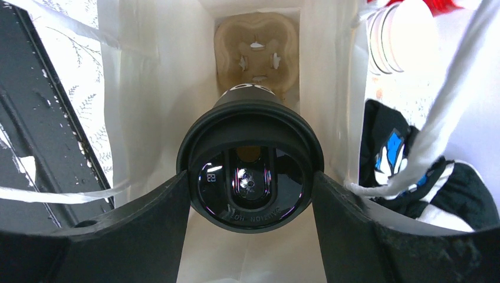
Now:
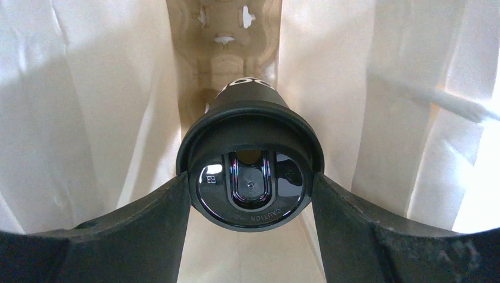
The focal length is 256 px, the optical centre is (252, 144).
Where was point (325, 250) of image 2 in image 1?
on the gripper
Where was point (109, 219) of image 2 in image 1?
on the gripper
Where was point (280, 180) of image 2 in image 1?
moved
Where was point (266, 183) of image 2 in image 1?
moved
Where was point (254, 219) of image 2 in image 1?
moved
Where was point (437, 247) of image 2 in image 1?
on the gripper
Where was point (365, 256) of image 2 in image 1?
on the gripper
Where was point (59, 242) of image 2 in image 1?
on the gripper
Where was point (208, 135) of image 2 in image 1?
moved
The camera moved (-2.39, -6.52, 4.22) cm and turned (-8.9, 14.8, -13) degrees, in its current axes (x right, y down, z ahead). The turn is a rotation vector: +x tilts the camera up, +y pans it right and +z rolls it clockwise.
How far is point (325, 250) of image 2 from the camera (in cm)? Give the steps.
In image 1: it moves with the camera, so can't triangulate
Estimated depth: about 11.6 cm
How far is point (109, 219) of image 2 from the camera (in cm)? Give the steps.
In image 1: it moves with the camera, so can't triangulate
Estimated depth: about 8.1 cm
